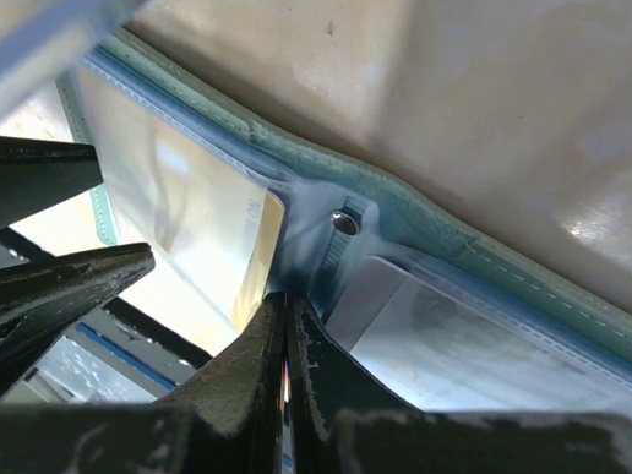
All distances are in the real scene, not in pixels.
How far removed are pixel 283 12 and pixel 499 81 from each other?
0.110ft

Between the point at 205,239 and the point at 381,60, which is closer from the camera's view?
the point at 381,60

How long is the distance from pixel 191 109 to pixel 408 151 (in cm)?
4.6

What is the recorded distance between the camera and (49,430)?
0.105 ft

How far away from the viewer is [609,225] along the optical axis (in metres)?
0.08

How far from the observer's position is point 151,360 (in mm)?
321

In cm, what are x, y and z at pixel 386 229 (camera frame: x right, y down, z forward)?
(1.4, -0.1, 10.3)

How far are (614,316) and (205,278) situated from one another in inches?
4.35

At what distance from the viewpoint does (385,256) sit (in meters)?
0.11

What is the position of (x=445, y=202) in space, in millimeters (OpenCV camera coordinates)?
(22, -6, 92)

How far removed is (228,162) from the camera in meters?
0.11

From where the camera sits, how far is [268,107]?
3.84 inches

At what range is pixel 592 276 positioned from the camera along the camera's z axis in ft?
0.29

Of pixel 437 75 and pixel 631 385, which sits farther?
pixel 631 385

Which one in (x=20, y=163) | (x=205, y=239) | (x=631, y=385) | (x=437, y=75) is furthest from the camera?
(x=205, y=239)

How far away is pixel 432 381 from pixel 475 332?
0.098 feet

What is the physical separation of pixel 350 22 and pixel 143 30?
4.6cm

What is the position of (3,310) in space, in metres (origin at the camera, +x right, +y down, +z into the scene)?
(-0.061, 0.014, 0.102)

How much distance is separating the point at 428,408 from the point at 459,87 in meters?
0.10

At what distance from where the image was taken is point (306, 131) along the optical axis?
97 millimetres

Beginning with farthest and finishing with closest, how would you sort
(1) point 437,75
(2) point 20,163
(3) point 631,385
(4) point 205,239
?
1. (4) point 205,239
2. (2) point 20,163
3. (3) point 631,385
4. (1) point 437,75

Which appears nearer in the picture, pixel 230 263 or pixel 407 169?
pixel 407 169

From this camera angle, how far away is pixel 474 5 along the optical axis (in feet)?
0.21
